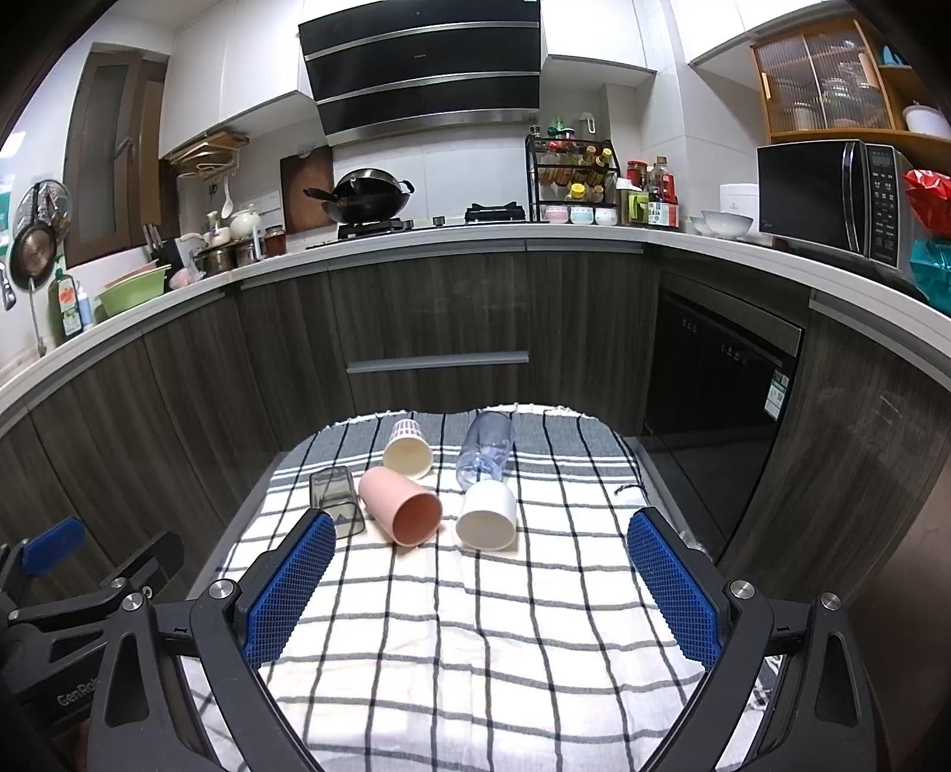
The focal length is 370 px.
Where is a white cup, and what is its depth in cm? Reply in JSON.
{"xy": [487, 518], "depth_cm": 39.0}
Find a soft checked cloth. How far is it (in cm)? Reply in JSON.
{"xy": [536, 655], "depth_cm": 28.4}
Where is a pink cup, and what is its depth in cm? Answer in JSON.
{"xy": [417, 513], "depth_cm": 43.9}
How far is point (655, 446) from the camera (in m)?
1.09
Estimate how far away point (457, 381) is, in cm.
117.2
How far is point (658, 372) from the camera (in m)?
1.04
